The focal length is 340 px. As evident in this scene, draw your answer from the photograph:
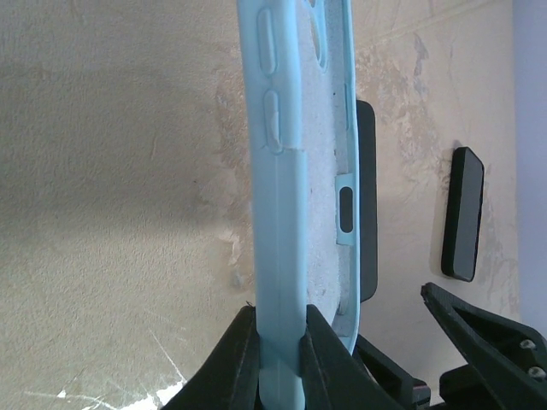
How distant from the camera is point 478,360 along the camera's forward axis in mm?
160

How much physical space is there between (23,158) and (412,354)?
0.339 m

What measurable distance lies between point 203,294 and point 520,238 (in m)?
0.681

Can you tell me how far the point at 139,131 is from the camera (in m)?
0.144

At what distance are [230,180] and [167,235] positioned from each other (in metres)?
0.044

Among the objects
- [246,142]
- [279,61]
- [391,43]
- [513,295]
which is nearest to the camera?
[279,61]

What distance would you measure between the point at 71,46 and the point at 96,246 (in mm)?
77

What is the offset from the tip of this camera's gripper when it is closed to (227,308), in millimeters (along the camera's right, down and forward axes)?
(-26, 20, 79)

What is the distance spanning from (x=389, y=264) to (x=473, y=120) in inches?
10.78

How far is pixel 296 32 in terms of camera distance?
6.9 centimetres

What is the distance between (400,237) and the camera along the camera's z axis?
30.1cm

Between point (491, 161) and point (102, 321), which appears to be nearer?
point (102, 321)

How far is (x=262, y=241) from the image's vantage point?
2.86 inches

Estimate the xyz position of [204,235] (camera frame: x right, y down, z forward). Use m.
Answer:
(-0.035, 0.014, 0.165)

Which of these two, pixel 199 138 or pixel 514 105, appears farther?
pixel 514 105

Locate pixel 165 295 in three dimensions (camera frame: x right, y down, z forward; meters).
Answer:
(-0.050, 0.041, 0.152)

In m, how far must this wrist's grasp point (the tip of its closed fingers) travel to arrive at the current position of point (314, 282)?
0.028

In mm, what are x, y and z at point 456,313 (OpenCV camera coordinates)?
(101, 59, 183)

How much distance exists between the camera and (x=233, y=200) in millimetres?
177

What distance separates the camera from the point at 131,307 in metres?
0.141

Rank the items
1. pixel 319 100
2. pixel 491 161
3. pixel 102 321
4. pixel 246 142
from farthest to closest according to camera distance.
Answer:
pixel 491 161
pixel 246 142
pixel 102 321
pixel 319 100

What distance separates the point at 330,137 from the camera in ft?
0.405

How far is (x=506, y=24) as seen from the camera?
0.545 meters

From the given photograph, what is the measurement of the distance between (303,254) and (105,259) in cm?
9.7

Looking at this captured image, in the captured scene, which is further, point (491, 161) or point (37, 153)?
point (491, 161)

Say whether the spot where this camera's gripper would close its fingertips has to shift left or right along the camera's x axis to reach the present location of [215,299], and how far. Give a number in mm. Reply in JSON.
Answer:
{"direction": "left", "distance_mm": 31}

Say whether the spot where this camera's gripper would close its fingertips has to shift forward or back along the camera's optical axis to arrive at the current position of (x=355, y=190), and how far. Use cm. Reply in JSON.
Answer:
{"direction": "forward", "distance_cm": 3.8}
